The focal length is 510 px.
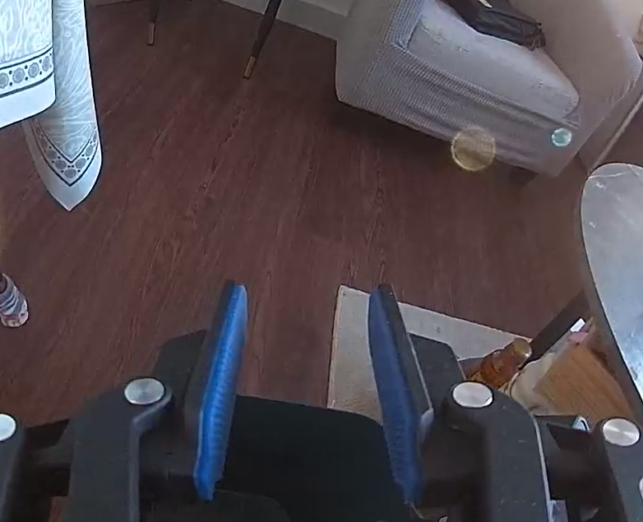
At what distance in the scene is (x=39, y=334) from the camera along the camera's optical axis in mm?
667

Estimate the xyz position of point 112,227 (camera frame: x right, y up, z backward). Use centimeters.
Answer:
(-37.0, 5.0, -84.2)

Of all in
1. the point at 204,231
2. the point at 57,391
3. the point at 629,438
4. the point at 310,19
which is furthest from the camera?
the point at 310,19

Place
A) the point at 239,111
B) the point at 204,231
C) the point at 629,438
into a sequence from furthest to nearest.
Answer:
the point at 239,111 > the point at 204,231 > the point at 629,438

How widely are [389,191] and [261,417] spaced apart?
2.695ft

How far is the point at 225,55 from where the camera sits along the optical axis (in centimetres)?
135.1

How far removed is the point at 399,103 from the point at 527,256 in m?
0.507

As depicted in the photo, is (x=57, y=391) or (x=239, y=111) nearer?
(x=57, y=391)

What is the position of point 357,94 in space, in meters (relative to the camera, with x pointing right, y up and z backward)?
(0.087, 0.395, -1.163)

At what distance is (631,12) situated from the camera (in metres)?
1.436

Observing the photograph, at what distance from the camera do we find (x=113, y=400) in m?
0.078

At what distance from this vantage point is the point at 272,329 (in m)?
0.833

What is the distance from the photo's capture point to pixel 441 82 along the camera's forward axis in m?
1.091

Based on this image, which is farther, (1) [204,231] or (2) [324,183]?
(2) [324,183]

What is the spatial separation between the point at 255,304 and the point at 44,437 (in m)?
0.788

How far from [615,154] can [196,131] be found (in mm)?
1432

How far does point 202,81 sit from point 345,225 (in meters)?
0.550

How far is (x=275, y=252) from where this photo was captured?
0.944m

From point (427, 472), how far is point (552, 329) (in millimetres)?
635

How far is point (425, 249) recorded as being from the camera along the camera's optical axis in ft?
3.602

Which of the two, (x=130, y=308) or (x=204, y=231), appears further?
(x=204, y=231)

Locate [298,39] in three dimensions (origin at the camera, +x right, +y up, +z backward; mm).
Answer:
(-77, 737, -1570)

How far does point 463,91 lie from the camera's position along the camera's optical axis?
1102mm
